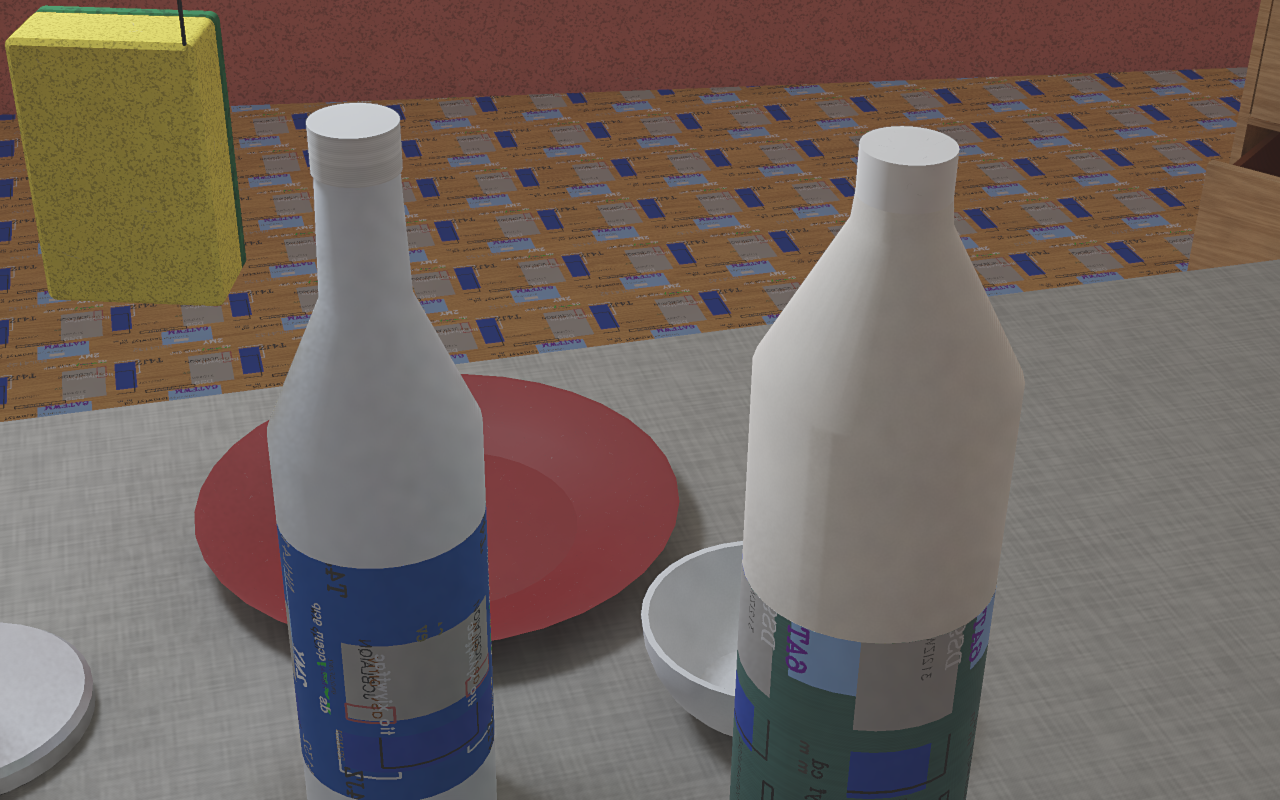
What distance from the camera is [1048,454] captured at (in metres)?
0.98

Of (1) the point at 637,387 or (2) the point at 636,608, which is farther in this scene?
(1) the point at 637,387

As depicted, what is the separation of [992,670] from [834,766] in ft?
0.73

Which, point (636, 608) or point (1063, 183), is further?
point (1063, 183)

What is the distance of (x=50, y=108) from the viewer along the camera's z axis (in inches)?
24.69

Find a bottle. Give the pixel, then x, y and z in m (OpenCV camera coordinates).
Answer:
(875, 501), at (0.073, 0.031, 0.562)

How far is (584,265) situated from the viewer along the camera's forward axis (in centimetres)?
300.4

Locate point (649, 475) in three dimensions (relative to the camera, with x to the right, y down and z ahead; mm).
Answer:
(5, 38, 920)

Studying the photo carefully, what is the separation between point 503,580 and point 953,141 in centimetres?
39.2

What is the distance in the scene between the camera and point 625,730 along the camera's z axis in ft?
2.57

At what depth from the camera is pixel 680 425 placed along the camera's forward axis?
99.7 centimetres

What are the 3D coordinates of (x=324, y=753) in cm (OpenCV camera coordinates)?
(-11.9, 13.4, 68.4)

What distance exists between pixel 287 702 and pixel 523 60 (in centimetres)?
293.1

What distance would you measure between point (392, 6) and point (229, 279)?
295.7 centimetres

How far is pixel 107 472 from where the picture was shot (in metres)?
0.95

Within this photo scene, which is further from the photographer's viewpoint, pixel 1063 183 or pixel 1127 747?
pixel 1063 183

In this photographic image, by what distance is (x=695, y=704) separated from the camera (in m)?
0.75

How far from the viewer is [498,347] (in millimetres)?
2764
